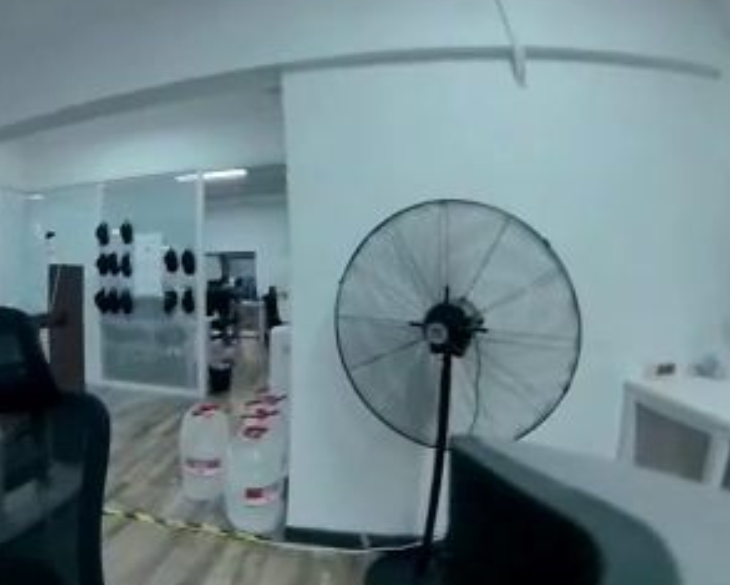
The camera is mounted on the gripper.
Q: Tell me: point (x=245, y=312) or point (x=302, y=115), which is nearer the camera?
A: point (x=302, y=115)
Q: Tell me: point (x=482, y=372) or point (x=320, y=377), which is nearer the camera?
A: point (x=482, y=372)
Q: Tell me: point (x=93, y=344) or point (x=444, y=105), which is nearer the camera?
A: point (x=444, y=105)
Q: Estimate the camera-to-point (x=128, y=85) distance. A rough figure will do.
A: 1.4 meters
